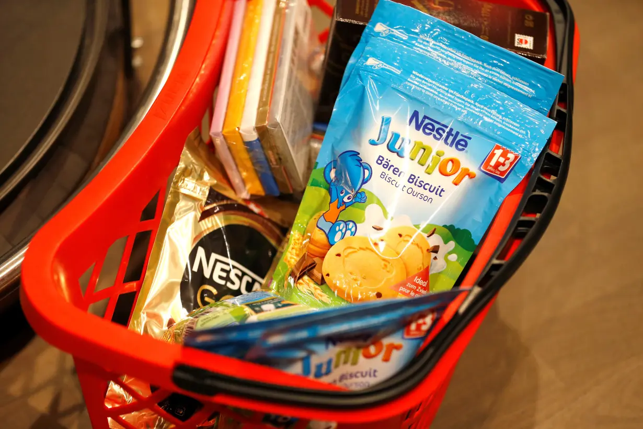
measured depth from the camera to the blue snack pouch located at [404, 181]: 51 cm
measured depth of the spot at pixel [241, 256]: 57 cm
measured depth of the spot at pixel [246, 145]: 53 cm
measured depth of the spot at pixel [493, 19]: 56 cm
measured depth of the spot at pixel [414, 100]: 52 cm
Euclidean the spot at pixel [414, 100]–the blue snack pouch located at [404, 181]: 6 cm
